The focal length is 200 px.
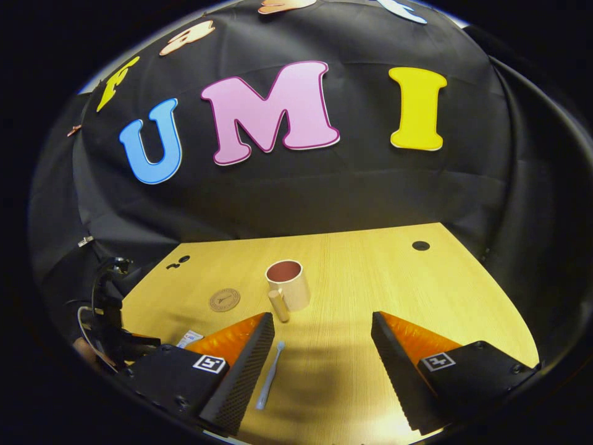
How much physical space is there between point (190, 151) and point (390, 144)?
0.582 m

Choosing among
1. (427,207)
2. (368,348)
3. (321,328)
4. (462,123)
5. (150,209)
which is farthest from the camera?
(150,209)

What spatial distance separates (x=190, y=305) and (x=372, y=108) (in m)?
0.757

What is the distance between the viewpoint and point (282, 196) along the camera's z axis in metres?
0.594

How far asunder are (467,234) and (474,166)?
315 millimetres

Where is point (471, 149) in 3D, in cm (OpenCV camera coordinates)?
(54.1, -27.4, 40.3)

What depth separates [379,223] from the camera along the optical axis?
62.4cm

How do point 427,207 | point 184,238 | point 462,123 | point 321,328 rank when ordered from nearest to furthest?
point 321,328
point 462,123
point 427,207
point 184,238

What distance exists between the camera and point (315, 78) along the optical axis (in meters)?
0.377

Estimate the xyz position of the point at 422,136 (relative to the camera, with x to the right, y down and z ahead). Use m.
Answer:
(0.347, -0.284, 0.428)

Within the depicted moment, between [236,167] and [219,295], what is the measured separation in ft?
1.319

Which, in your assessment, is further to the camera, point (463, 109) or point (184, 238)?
point (184, 238)

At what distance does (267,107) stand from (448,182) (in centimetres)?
59.7

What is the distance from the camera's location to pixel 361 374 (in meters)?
0.205

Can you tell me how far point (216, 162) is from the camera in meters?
0.528

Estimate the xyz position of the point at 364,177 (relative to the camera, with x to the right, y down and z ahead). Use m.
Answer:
(0.191, -0.148, 0.533)

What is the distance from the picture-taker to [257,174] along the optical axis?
0.553 m

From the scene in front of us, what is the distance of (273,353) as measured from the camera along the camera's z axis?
281 mm

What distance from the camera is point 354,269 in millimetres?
467

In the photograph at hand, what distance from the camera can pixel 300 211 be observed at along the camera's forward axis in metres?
0.626

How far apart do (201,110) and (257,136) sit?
20.1cm

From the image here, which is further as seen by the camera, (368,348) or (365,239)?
(365,239)

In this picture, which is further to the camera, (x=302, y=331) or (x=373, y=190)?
(x=373, y=190)
